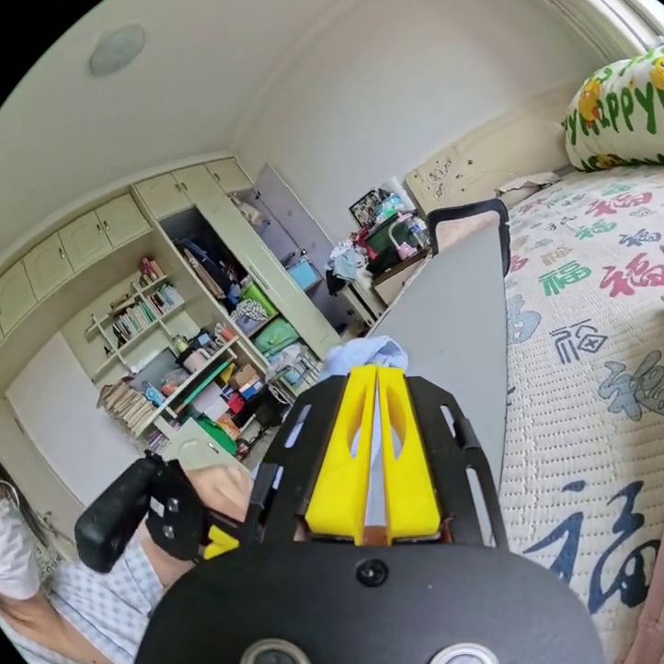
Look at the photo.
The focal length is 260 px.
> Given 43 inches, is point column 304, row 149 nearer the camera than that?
no
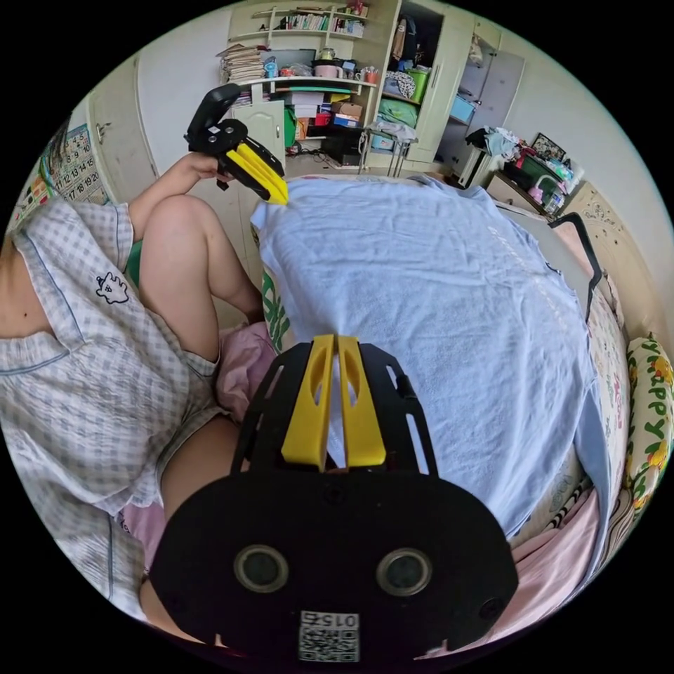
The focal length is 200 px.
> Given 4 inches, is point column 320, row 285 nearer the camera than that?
no
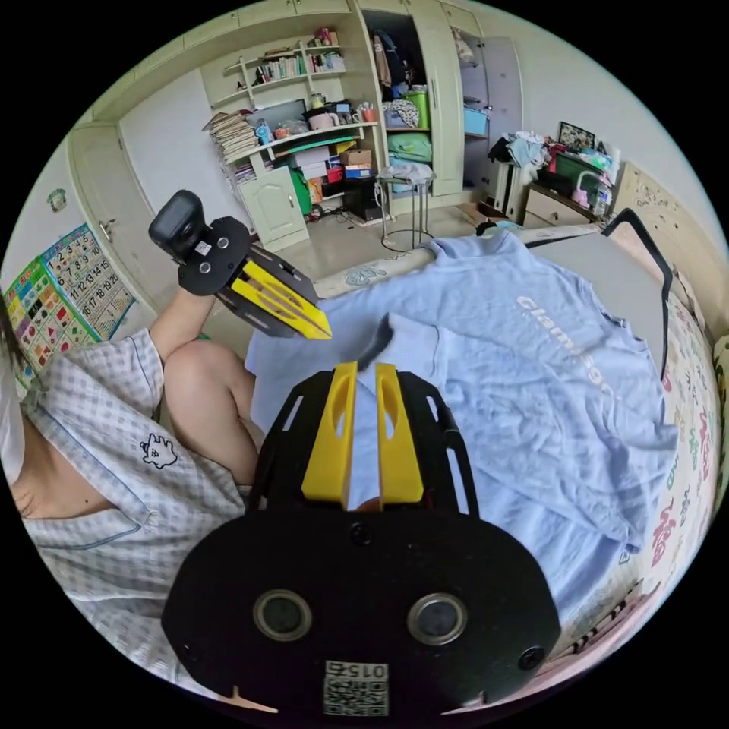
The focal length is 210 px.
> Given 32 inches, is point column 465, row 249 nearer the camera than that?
yes
